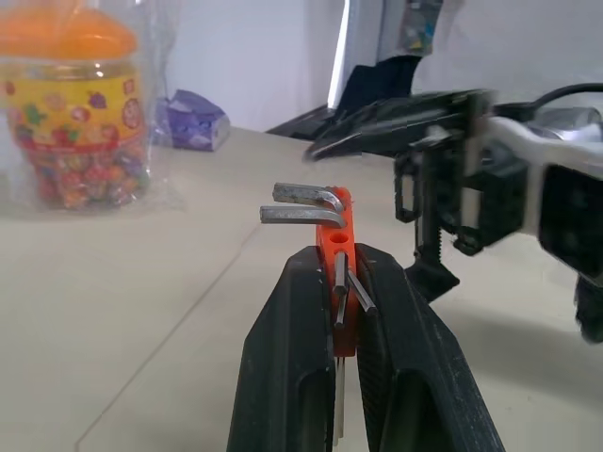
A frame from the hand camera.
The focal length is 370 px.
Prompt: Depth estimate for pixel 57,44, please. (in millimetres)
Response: About 338 millimetres from the camera.

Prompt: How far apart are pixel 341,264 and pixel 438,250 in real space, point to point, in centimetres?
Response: Somewhere around 12.5 centimetres.

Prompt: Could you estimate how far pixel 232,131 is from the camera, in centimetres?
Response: Around 69.3 centimetres.

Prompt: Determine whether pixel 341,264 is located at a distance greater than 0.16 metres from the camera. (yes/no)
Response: No

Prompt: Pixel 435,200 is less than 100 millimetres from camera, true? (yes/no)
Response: No

